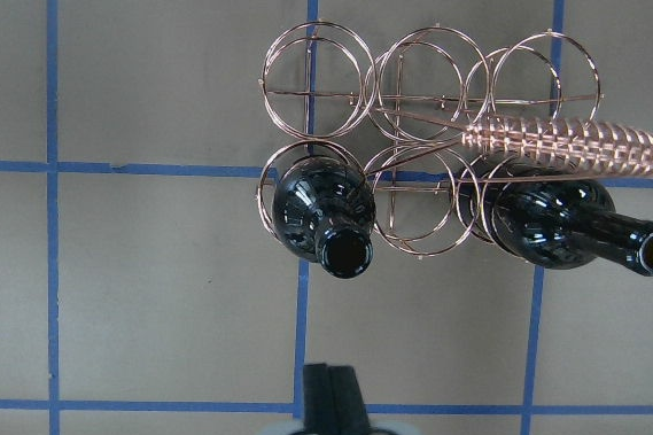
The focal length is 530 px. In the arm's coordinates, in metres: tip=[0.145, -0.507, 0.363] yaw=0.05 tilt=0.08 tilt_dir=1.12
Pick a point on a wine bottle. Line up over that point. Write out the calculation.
Wine bottle: at (323, 199)
Where the gripper would land: (288, 245)
Gap right in the picture ≈ 0.018 m
Gap up in the picture ≈ 0.052 m
Picture right, in the arm's axes = (cos(yaw), sin(yaw)) = (cos(0.05), sin(0.05)) = (0.999, 0.050)
Picture up, in the arm's axes = (-sin(yaw), cos(yaw)) = (-0.050, 0.999)
Move = gap right × picture right + gap up × picture up = 0.018 × (0.999, 0.050) + 0.052 × (-0.050, 0.999) = (0.015, 0.053) m
Target = tip + move = (0.145, -0.507) + (0.015, 0.053) = (0.160, -0.454) m
Length of the move = √(0.015² + 0.053²) = 0.055 m
Lined up before moving (within 0.02 m)? 0.055 ≥ 0.02, so no
